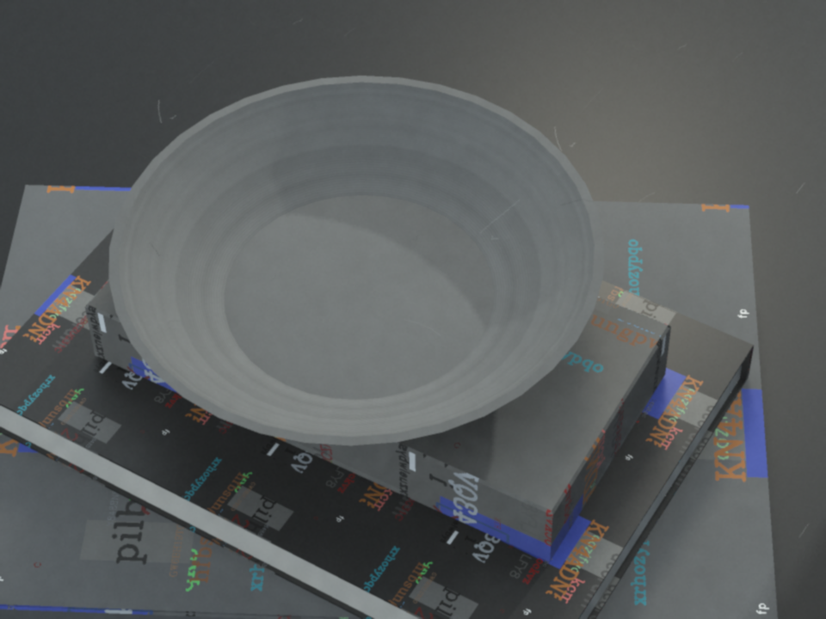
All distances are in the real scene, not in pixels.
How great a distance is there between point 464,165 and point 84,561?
0.17 m

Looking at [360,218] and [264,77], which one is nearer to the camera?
[360,218]

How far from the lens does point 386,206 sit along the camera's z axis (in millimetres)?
647

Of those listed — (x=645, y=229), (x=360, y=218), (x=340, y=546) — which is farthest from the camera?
(x=645, y=229)

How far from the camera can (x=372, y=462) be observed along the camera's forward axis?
1.991ft

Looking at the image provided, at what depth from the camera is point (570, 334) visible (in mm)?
585

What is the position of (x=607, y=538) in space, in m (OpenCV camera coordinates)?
(0.056, 0.066, 0.601)

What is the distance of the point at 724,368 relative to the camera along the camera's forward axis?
25.22 inches

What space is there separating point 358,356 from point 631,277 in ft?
0.40

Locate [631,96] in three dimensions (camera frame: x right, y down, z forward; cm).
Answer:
(8.3, -8.0, 78.4)

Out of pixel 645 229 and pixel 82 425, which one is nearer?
pixel 82 425

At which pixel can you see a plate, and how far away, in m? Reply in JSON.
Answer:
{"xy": [356, 260], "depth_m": 0.633}

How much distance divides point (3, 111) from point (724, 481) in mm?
318

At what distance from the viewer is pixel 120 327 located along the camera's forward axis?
627 millimetres

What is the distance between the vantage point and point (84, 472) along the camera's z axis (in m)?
0.64

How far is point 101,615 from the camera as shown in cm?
60.9

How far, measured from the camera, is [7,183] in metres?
0.76

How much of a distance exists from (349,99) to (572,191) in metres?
0.08
